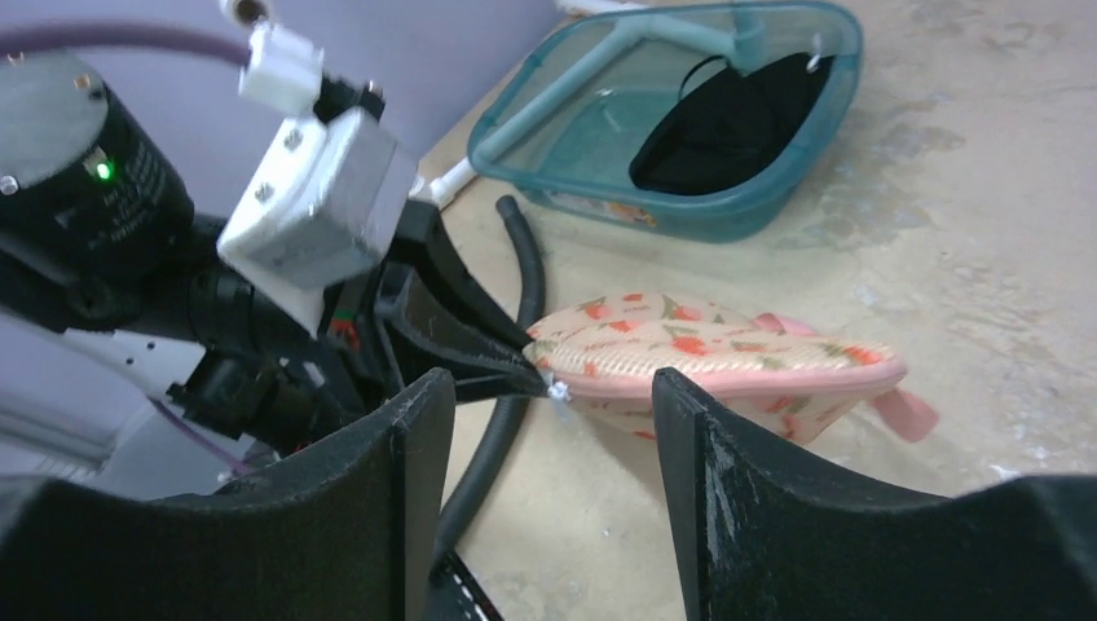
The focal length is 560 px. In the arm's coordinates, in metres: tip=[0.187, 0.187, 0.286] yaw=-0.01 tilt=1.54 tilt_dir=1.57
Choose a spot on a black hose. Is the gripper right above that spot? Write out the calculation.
Black hose: pixel (450, 531)
Spot straight below the gripper: (752, 582)
Offset right in the picture ≈ -0.221 m
Offset up in the picture ≈ 0.056 m
Picture right, in the arm's axes = (cos(yaw), sin(yaw)) = (cos(-0.01), sin(-0.01)) = (1.000, -0.010)
Picture up, in the arm's axes = (-sin(yaw), cos(yaw)) = (0.010, 1.000)
Move = offset right * picture right + offset up * picture up = -0.221 * (1.000, -0.010) + 0.056 * (0.010, 1.000) = (-0.220, 0.058) m
Goal = tip + move = (0.187, 0.187) + (-0.220, 0.058) = (-0.033, 0.245) m
Distance to move = sqrt((-0.220)^2 + 0.058^2) = 0.228 m
Lined up (within 0.02 m)? 0.228 >= 0.02, so no
